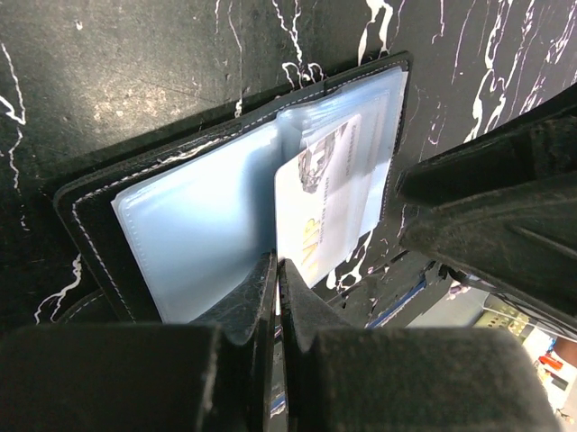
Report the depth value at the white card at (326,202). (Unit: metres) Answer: Looks like 0.155 m.
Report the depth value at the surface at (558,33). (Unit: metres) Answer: Looks like 0.306 m.
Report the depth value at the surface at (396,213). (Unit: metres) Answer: Looks like 0.244 m.
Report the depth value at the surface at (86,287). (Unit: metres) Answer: Looks like 0.113 m.
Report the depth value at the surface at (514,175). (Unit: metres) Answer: Looks like 0.147 m.
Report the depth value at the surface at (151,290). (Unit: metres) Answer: Looks like 0.111 m.
